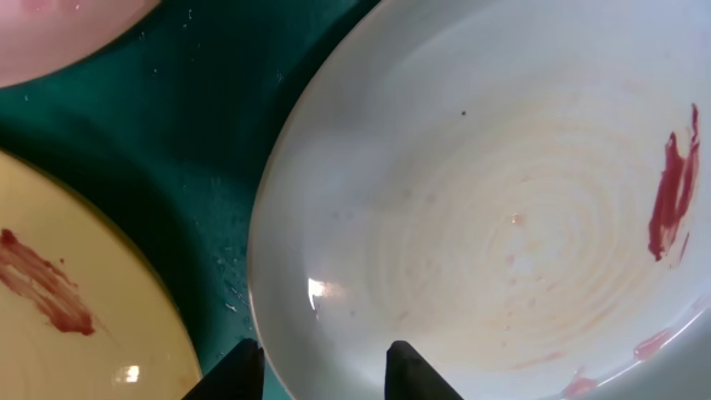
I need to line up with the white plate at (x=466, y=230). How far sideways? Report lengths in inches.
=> 1.8 inches to the right
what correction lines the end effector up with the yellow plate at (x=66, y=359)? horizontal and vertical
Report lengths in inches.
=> 3.4 inches to the left / 1.1 inches down
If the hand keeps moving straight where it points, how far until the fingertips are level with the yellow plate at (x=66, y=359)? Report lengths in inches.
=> 1.0 inches
